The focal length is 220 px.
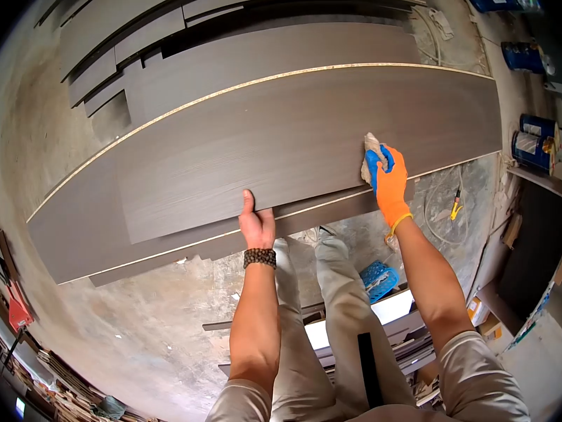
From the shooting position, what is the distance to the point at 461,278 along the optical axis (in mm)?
1329

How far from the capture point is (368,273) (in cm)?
107.6

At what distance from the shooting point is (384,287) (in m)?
1.096

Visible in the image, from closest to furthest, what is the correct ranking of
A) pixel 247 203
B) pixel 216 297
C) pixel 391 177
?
pixel 391 177
pixel 247 203
pixel 216 297

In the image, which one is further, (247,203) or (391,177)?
(247,203)

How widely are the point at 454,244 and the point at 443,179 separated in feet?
1.909

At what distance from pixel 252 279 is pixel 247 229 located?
0.111 metres

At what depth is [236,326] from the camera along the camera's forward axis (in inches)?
13.99

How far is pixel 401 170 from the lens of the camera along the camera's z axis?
415 millimetres

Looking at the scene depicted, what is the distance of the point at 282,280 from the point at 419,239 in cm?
48.2

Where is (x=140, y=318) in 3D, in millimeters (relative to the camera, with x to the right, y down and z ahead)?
(-932, 692, 1065)

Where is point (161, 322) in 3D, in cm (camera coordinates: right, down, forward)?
(-78.1, 71.3, 111.3)

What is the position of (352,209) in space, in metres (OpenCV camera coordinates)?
(0.238, -0.006, 0.691)

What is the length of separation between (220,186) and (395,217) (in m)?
0.404

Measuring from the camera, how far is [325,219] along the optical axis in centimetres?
69.7

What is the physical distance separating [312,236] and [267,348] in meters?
0.620

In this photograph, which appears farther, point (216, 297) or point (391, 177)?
point (216, 297)

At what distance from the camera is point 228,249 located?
2.323 ft

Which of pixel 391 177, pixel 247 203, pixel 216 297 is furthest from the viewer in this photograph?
pixel 216 297

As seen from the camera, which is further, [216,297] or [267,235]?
[216,297]

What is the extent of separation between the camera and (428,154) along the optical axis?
629 millimetres

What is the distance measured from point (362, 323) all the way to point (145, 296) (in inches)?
44.99

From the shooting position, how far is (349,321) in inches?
18.28
